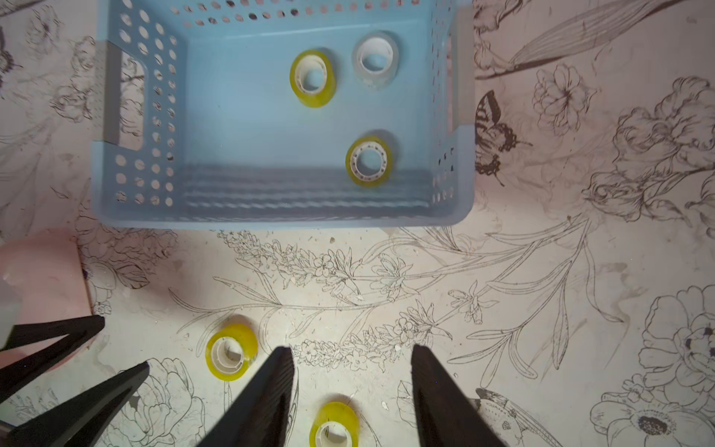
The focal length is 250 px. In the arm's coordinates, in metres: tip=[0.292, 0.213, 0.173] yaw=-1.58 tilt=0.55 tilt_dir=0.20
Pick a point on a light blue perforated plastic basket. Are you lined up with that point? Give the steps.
Light blue perforated plastic basket: pixel (242, 157)
Going straight down, the gripper lands at: (372, 285)
Offset right in the image ≈ -0.145 m
Offset up in the image ≈ 0.127 m
Image right, in the arm's axes = (cos(yaw), sin(yaw)) = (cos(-1.58), sin(-1.58)) = (-0.009, -1.000)
Image up, in the arm's axes = (-sin(yaw), cos(yaw)) = (1.000, -0.009)
Move = offset right × image right + offset up × image up = -0.145 × (-0.009, -1.000) + 0.127 × (1.000, -0.009) = (0.128, 0.144) m
New position = tip + move = (0.292, 0.213) + (0.128, 0.144) = (0.420, 0.357) m
Length of the move = √(0.128² + 0.144²) = 0.193 m
Lined up (within 0.02 m)? 0.193 ≥ 0.02, so no
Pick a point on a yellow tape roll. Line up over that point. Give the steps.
Yellow tape roll: pixel (232, 348)
Going straight down, the gripper lands at: (372, 285)
Offset right in the image ≈ -0.153 m
Offset up in the image ≈ -0.068 m
Image right, in the arm's axes = (cos(yaw), sin(yaw)) = (cos(-1.58), sin(-1.58)) = (-0.009, -1.000)
Image up, in the arm's axes = (-sin(yaw), cos(yaw)) = (1.000, -0.009)
Move = offset right × image right + offset up × image up = -0.153 × (-0.009, -1.000) + (-0.068) × (1.000, -0.009) = (-0.067, 0.154) m
New position = tip + move = (0.292, 0.213) + (-0.067, 0.154) = (0.225, 0.367) m
Length of the move = √((-0.067)² + 0.154²) = 0.168 m
Lined up before moving (within 0.02 m)? 0.168 ≥ 0.02, so no
